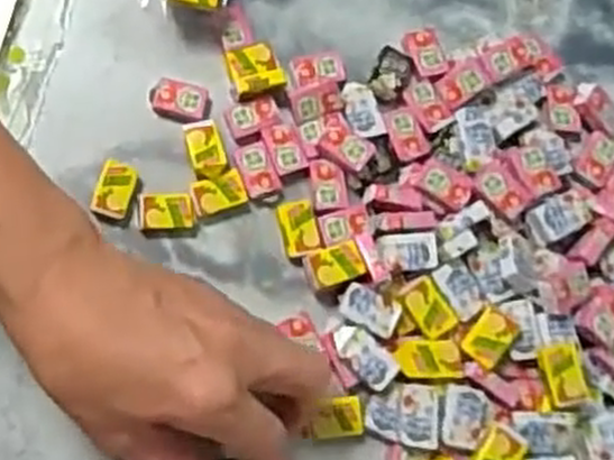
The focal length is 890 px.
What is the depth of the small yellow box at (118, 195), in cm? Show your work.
Edges: (124, 162), (106, 222)
Physical span: about 3.1 cm
Span in the image = sqrt((124 - 106)^2 + (222 - 162)^2) = 63 px
Distance = focal length * physical span / span in the image = 890 * 3.1 / 63 = 43.8 cm
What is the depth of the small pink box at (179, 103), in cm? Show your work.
Edges: (148, 93), (211, 109)
Physical span: about 3.3 cm
Span in the image = sqrt((211 - 148)^2 + (109 - 93)^2) = 65 px
Distance = focal length * physical span / span in the image = 890 * 3.3 / 65 = 45.2 cm
